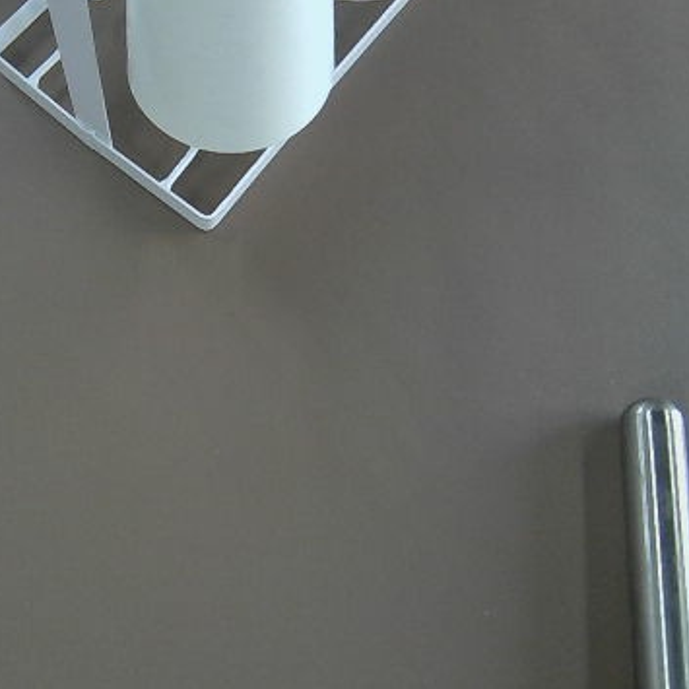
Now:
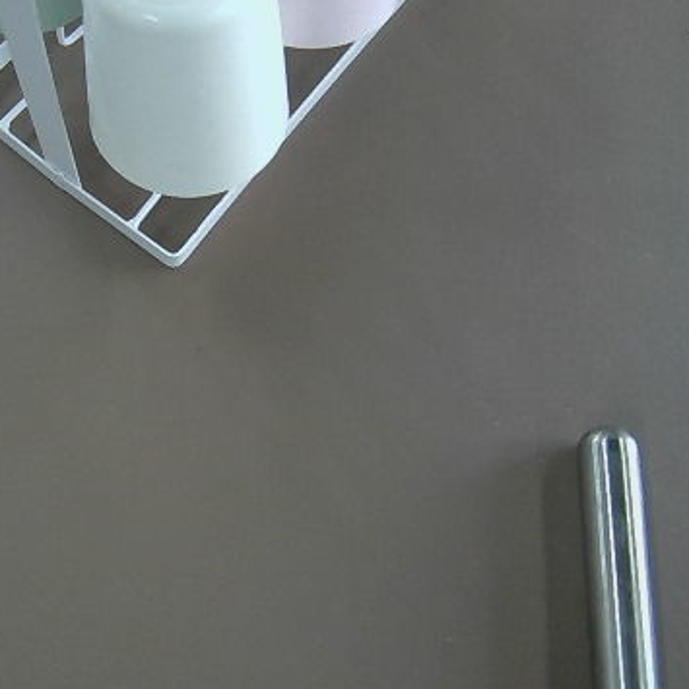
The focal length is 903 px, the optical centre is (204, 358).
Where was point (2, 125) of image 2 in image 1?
[32, 81]
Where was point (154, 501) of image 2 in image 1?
[185, 469]
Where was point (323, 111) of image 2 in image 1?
[364, 68]
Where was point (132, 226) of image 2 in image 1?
[165, 186]
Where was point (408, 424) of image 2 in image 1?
[446, 393]
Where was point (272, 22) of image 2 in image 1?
out of view
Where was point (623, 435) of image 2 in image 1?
[669, 407]
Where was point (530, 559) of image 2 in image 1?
[571, 533]
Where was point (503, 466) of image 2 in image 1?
[543, 437]
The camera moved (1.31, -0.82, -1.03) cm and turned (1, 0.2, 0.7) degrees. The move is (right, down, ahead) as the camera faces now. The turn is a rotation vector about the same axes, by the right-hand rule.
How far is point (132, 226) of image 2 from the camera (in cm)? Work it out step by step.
In image 1: (165, 186)
Lens distortion: small
Corrected for the turn = (165, 186) rotated by (-1, -0.2, -0.7) degrees = (160, 203)
Shift in x = 160 − 132 = 28 px
Pixels from centre = 160 − 204 = -44 px
Depth = (focal length × move right − pixels from centre × move ahead) / shift = (903 × 1.31 − (-44) × (-1.03)) / 28 = (1182.93 − 45.32) / 28 = 1137.61 / 28 = 40.6 cm
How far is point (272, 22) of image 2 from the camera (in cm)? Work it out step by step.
In image 1: out of view, so can't triangulate
Estimated depth ≈ 28.7 cm
